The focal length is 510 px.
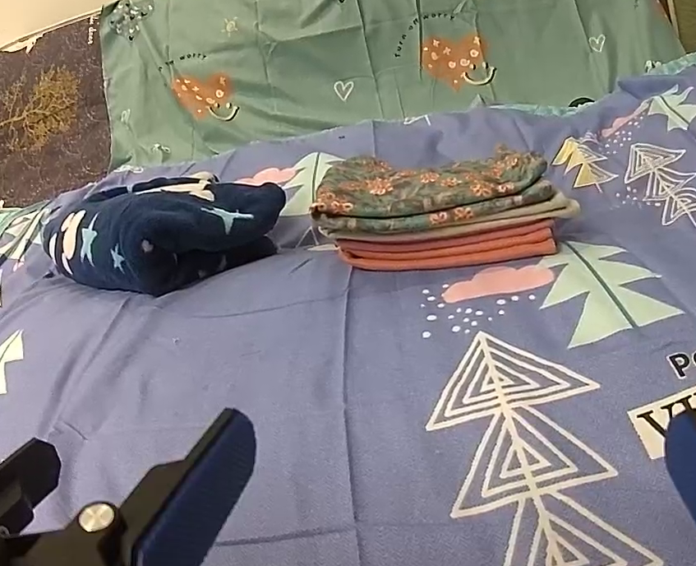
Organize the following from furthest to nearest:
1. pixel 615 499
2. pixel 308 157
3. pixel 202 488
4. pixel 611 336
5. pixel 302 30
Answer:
pixel 302 30
pixel 308 157
pixel 611 336
pixel 615 499
pixel 202 488

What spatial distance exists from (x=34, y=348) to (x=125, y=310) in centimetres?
12.2

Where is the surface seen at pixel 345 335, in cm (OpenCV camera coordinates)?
(-0.2, 3.9, 38.4)

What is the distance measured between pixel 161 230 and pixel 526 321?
1.132 ft

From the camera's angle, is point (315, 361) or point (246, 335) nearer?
point (315, 361)

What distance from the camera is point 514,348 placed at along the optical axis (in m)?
0.328

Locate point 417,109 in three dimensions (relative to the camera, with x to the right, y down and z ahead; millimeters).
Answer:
(146, -386, 1066)

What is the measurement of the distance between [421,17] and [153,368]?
0.976 m

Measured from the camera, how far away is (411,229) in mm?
426

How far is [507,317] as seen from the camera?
1.172ft

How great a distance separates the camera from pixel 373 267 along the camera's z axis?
450 mm

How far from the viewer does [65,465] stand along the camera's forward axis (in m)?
0.323

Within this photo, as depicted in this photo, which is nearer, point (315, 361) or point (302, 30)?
point (315, 361)

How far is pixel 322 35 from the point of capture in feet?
3.467

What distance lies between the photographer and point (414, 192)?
452mm

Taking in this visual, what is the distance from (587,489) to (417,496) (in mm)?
93

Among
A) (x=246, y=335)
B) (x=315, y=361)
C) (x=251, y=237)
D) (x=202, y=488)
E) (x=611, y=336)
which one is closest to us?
(x=202, y=488)

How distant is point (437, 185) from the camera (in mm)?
452

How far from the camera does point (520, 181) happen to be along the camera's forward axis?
1.346 feet

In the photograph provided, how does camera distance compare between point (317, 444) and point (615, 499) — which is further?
point (317, 444)

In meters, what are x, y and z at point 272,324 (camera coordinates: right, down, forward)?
(-0.064, 0.034, 0.419)

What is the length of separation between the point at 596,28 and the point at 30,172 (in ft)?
4.905

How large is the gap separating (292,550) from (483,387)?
0.156 metres
